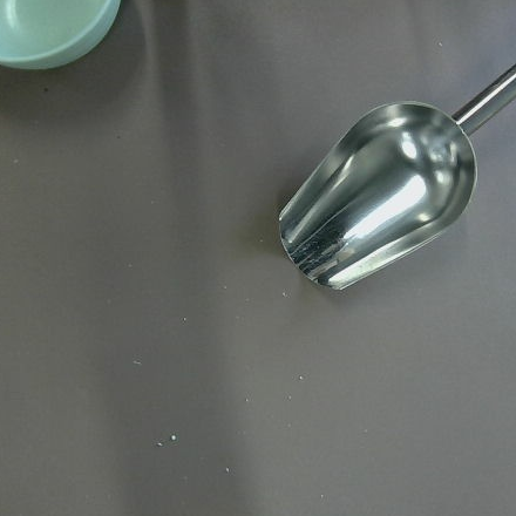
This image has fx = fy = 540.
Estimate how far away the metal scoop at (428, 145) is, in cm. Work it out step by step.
Physical span ≈ 8.3 cm
Opposite edges: (387, 105), (472, 189)
Apparent span = √((472 − 387)² + (189 − 105)²) = 120 px
Depth = focal length × physical span / apparent span = 540 × 8.3 / 120 = 37.4 cm
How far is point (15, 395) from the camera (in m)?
0.395
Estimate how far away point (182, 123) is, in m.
0.409
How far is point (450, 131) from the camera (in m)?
0.374
